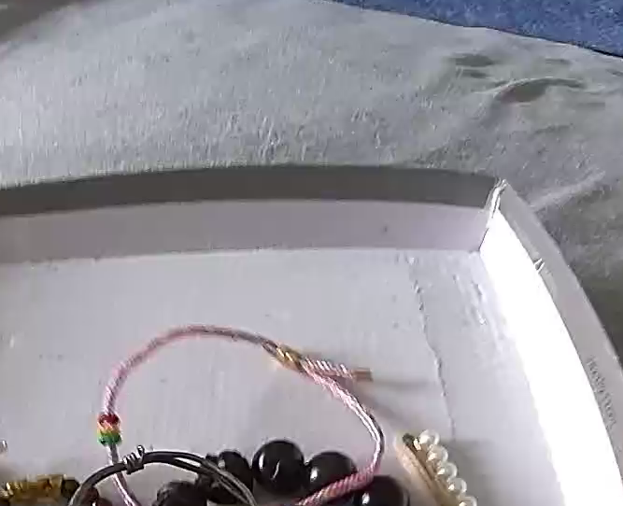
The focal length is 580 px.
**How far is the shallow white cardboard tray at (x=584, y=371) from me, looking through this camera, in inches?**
5.9 inches

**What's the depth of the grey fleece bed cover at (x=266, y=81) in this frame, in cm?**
38.1 centimetres

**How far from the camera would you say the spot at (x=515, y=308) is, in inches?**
7.7 inches

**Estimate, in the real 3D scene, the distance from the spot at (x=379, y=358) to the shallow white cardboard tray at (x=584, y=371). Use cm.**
6.6 centimetres

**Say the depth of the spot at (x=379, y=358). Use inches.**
7.2 inches

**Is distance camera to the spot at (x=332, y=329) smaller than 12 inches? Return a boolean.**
True

